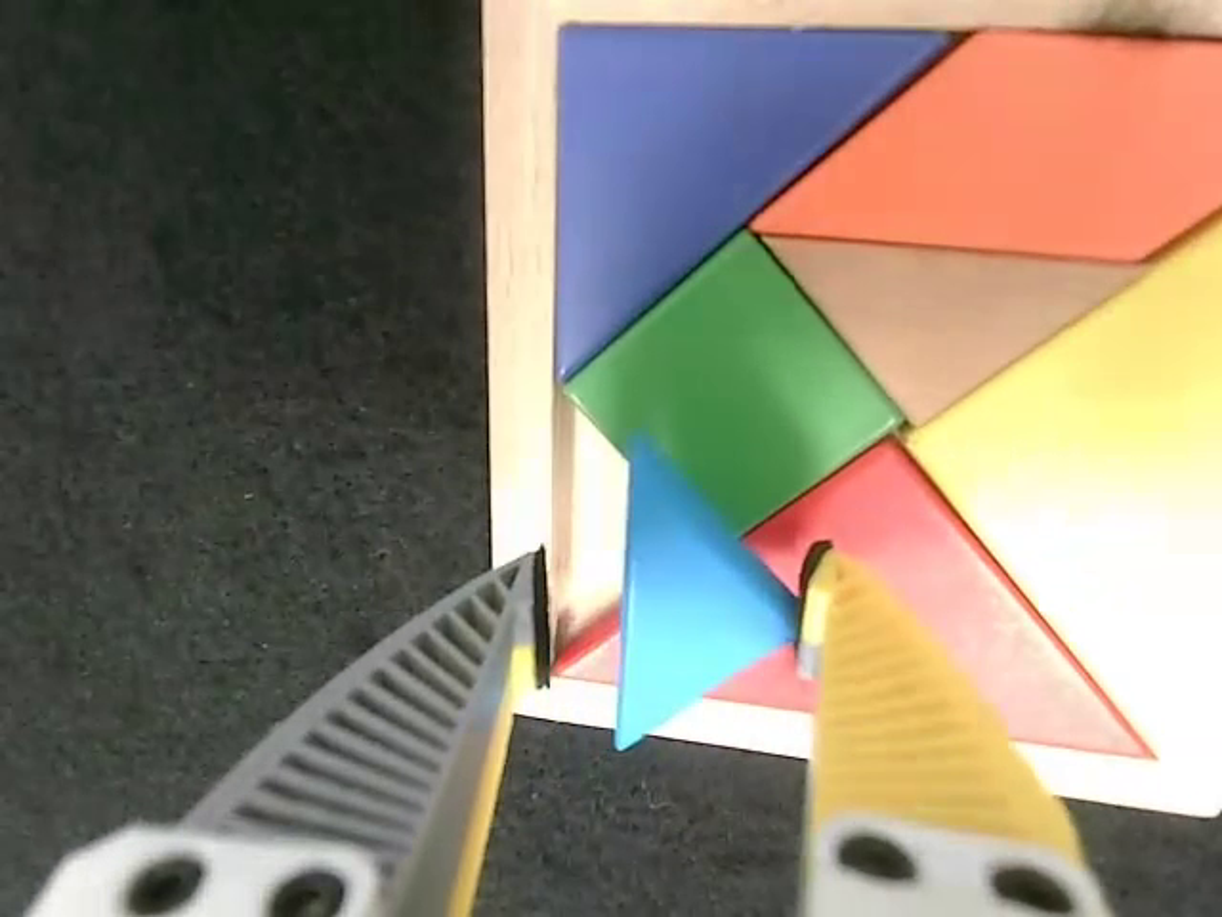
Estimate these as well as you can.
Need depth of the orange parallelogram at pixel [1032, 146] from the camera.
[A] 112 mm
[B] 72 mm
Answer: [A] 112 mm
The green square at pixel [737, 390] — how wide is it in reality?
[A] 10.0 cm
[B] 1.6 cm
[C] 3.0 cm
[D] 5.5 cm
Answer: [C] 3.0 cm
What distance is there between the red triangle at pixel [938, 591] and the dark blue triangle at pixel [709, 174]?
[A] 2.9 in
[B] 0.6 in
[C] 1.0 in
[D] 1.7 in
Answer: [A] 2.9 in
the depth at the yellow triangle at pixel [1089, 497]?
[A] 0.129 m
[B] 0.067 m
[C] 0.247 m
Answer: [A] 0.129 m
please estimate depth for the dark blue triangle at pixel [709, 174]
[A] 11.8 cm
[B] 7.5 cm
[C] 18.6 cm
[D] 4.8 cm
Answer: [A] 11.8 cm
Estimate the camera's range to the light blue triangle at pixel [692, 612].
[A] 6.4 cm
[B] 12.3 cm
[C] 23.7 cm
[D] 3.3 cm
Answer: [B] 12.3 cm
